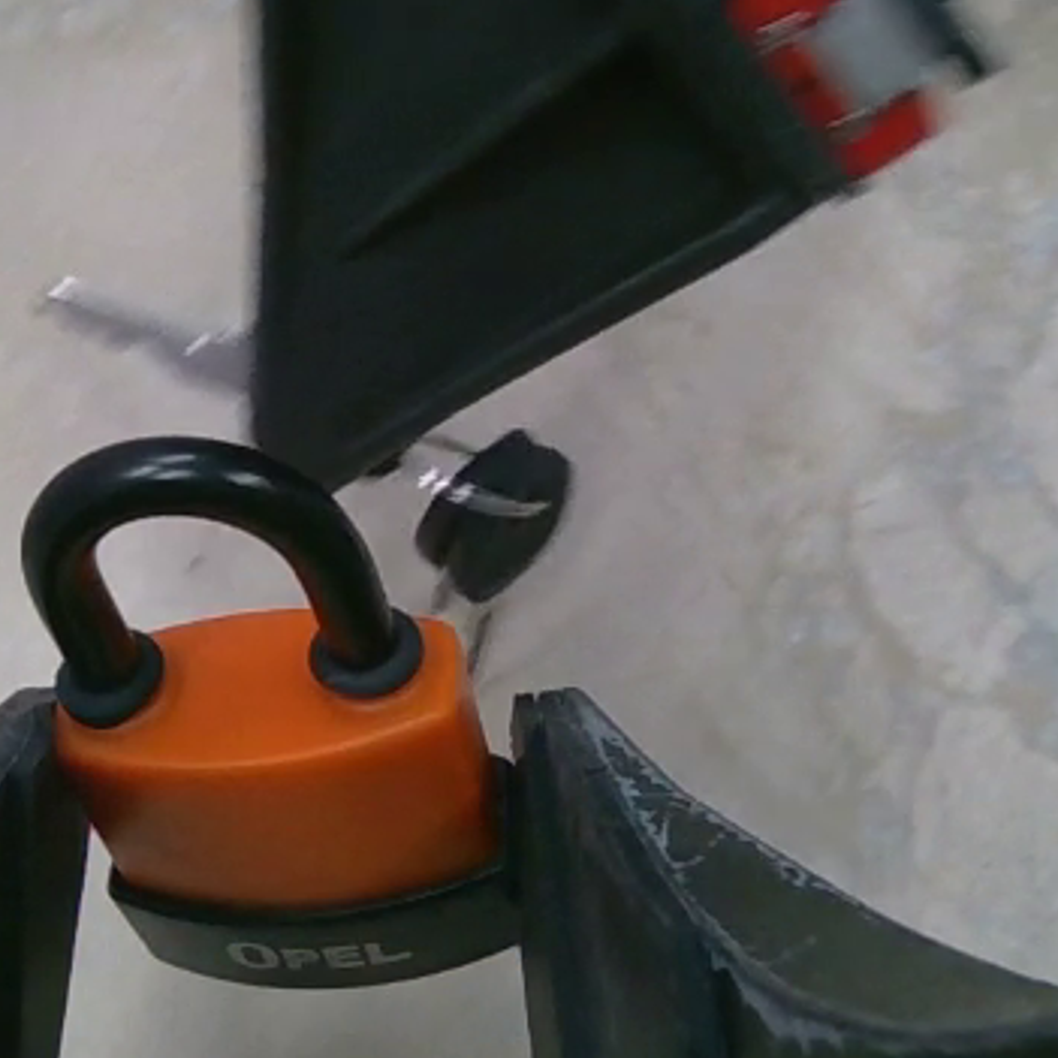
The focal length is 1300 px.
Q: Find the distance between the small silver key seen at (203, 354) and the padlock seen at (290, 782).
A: 0.140m
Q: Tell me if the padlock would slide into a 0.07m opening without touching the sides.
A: yes
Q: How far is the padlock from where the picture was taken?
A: 0.118m
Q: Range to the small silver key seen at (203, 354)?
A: 0.245m
